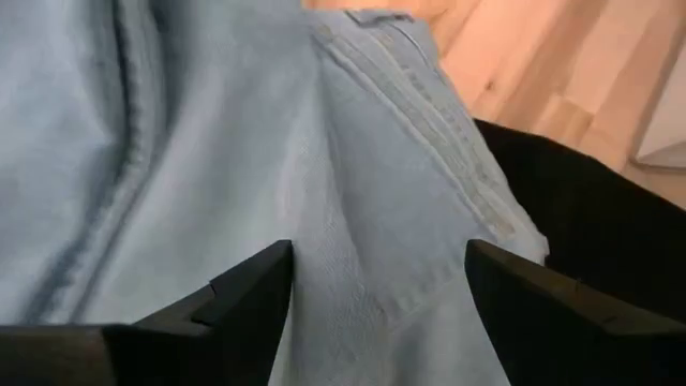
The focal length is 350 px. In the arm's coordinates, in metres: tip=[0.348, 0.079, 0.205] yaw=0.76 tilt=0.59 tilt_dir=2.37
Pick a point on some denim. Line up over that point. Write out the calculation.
Denim: at (225, 124)
Spot straight below the gripper: (364, 273)
Offset right in the image ≈ -0.060 m
Offset up in the image ≈ 0.054 m
Image right, in the arm's axes = (cos(yaw), sin(yaw)) = (cos(0.76), sin(0.76)) = (0.725, 0.689)
Image up, in the arm's axes = (-sin(yaw), cos(yaw)) = (-0.689, 0.725)
Move = offset right · image right + offset up · image up = -0.060 · (0.725, 0.689) + 0.054 · (-0.689, 0.725) = (-0.081, -0.002) m
Target = tip + move = (0.348, 0.079) + (-0.081, -0.002) = (0.267, 0.077) m
Length of the move = √((-0.081)² + (-0.002)²) = 0.081 m
Lined up to begin with (within 0.02 m)? 0.081 ≥ 0.02, so no
